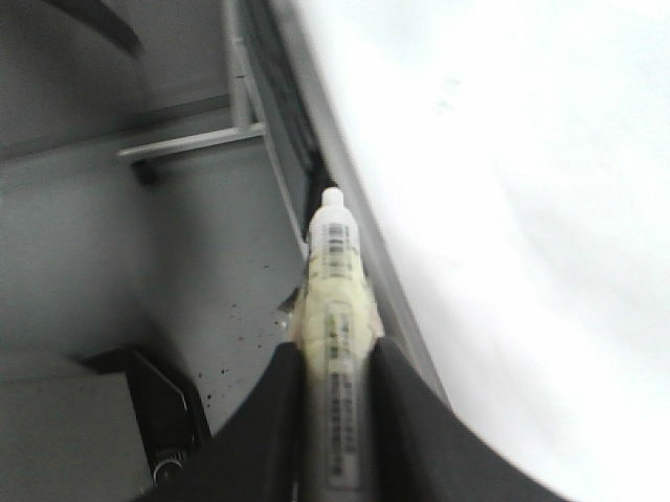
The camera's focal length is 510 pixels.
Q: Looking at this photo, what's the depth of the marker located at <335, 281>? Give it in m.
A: Estimated at 0.124 metres.
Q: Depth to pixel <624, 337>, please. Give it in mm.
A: Estimated at 227 millimetres.
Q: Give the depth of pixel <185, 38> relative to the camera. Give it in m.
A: Looks like 1.059 metres.
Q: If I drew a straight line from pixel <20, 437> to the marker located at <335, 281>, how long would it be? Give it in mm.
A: approx 625 millimetres
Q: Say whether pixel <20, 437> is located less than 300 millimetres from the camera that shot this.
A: no
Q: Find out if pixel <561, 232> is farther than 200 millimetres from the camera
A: yes
